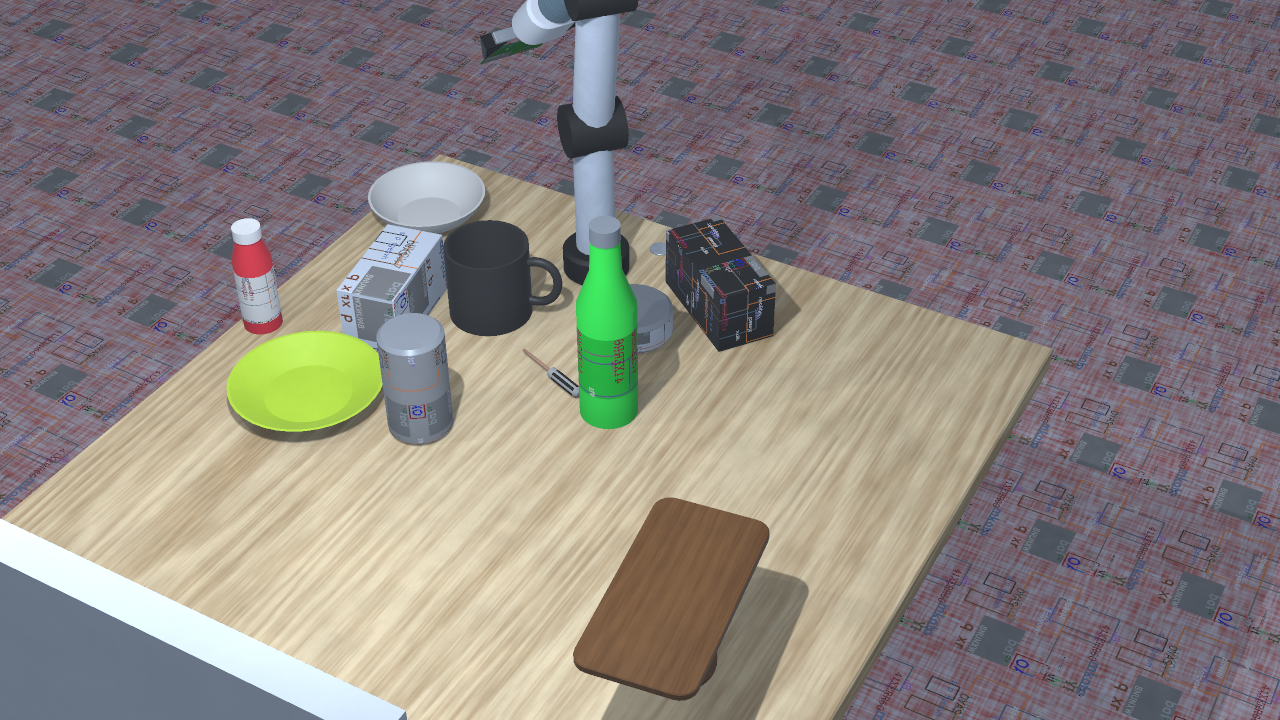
Operator: What's the distance to the screwdriver at (558, 377) from the camera position? Report lengths in meters. Number only.
Robot: 1.77
Operator: distance from the can at (415, 378) to the spot at (328, 379)? Report lengths in meters. Number only.
Robot: 0.17
Operator: distance from camera to the box at (720, 283)? Report lengths in meters. Number only.
Robot: 1.79
Operator: How far apart, point to point, are the box at (720, 283) and the bottle at (255, 278)? Report lengths in meters. Number only.
Robot: 0.49
